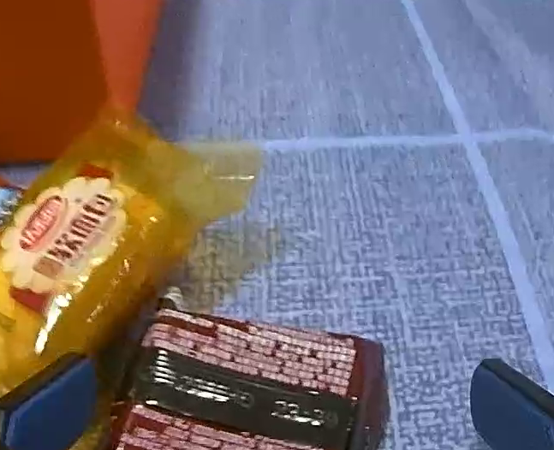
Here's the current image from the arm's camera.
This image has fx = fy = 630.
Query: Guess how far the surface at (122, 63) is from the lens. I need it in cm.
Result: 25.7 centimetres
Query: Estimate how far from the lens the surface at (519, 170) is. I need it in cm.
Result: 24.9 centimetres
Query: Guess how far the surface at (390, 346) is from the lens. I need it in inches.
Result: 7.6 inches
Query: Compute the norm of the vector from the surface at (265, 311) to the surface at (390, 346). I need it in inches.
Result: 1.6 inches
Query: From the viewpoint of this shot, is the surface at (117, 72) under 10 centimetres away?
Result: no
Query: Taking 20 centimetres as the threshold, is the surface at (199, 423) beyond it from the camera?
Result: no
